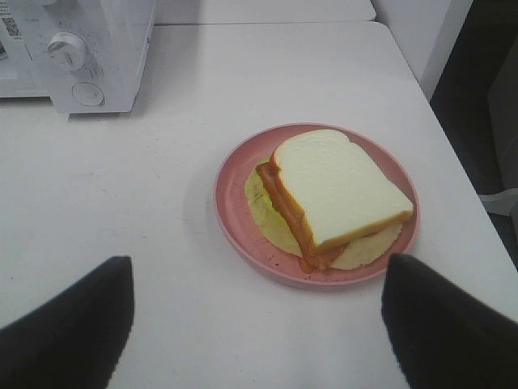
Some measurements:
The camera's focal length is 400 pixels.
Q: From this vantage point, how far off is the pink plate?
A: 389 millimeters
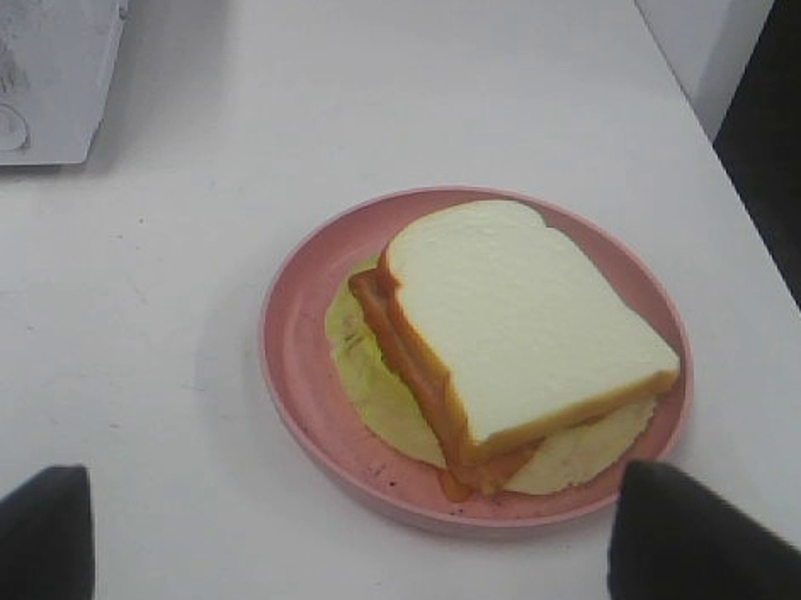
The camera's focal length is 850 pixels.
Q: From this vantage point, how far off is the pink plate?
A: 389 millimeters
